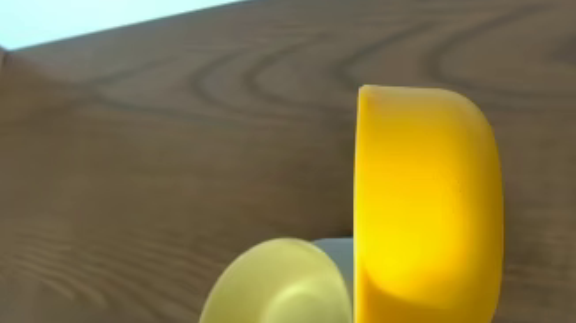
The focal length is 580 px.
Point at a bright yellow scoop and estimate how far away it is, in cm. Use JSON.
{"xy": [426, 170], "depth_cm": 11.1}
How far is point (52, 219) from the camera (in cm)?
67.5
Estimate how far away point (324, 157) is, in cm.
48.0
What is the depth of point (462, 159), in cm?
11.3
